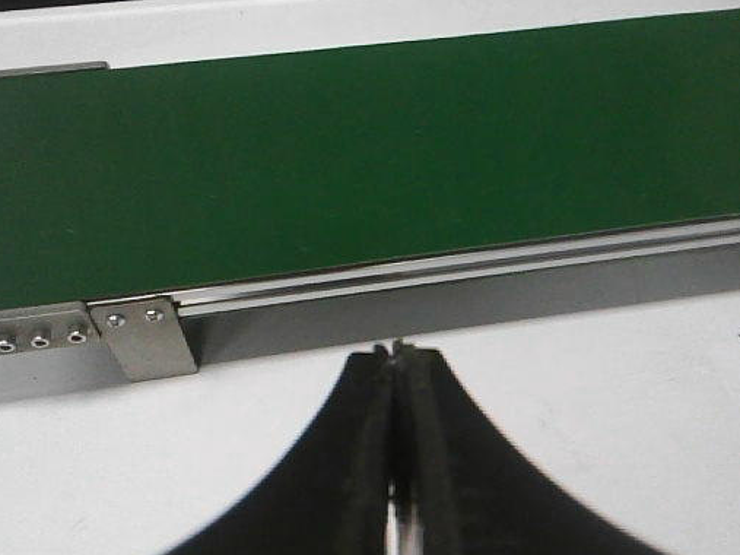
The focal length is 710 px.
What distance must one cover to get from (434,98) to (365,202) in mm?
80

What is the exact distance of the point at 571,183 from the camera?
34.3 centimetres

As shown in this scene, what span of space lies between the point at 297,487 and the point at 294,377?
0.291 m

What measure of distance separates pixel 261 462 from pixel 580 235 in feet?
0.591

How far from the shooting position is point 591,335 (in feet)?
1.244

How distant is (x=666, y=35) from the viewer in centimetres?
40.3

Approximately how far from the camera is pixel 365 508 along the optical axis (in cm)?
7.3

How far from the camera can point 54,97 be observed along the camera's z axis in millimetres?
377

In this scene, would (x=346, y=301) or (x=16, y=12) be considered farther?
(x=16, y=12)

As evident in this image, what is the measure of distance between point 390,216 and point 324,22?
0.249m

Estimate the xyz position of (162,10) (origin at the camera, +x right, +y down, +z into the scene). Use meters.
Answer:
(-0.153, -0.197, 0.525)

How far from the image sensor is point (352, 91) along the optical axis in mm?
380

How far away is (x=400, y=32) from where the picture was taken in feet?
1.683

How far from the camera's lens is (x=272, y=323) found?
0.381 metres

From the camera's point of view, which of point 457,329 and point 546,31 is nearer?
point 457,329

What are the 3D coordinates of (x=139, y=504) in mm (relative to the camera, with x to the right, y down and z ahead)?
(-102, 100, 330)

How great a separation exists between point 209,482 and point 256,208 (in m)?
0.127

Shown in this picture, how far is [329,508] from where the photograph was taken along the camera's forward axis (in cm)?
7.1

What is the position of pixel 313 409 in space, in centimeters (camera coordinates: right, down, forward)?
(-2.8, 6.4, 35.4)

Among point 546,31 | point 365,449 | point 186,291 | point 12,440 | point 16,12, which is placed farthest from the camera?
point 16,12

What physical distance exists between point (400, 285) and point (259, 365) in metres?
0.089

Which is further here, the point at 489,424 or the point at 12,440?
the point at 12,440

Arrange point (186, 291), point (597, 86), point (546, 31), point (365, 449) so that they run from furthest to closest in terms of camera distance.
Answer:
point (546, 31), point (597, 86), point (186, 291), point (365, 449)
